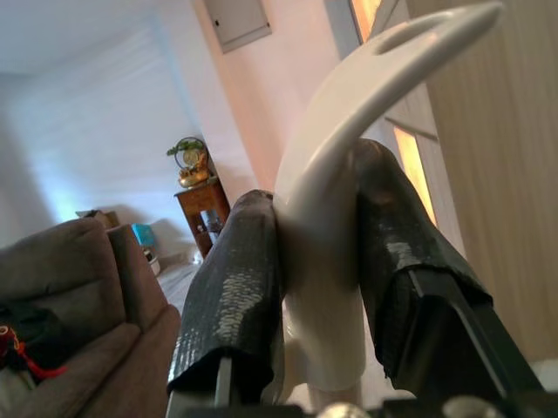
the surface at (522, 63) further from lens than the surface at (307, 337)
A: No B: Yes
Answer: B
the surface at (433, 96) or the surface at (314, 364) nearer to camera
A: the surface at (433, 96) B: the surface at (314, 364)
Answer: B
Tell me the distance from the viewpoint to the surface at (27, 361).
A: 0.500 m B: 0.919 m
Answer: B
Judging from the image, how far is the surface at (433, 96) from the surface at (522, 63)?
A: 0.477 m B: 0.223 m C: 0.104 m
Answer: B
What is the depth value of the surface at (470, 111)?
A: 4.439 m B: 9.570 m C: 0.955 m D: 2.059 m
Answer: C
